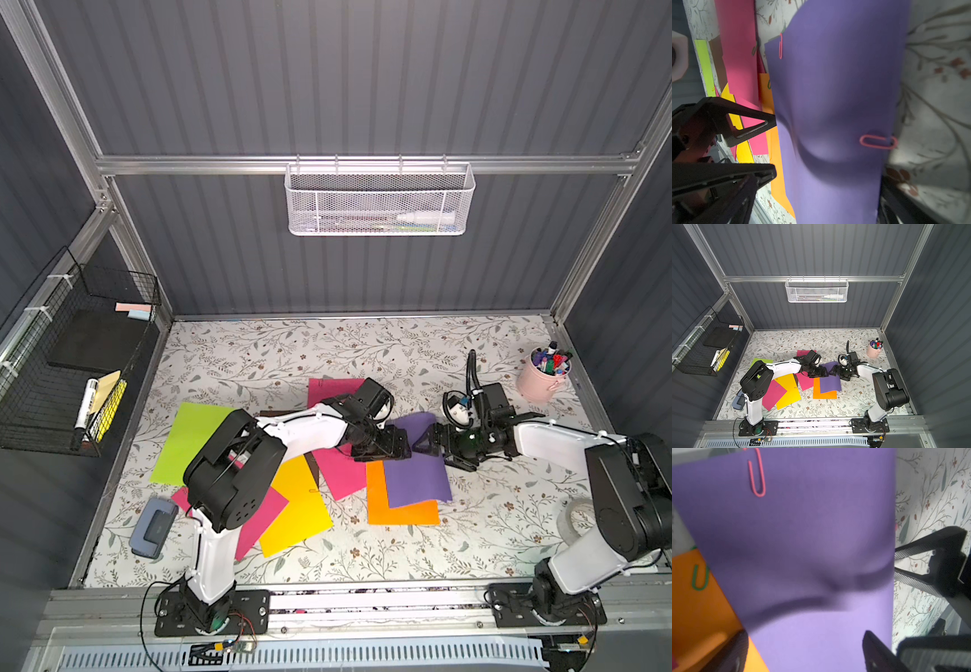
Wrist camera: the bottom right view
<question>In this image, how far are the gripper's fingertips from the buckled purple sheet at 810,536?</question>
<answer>Close to 2.4 in.</answer>
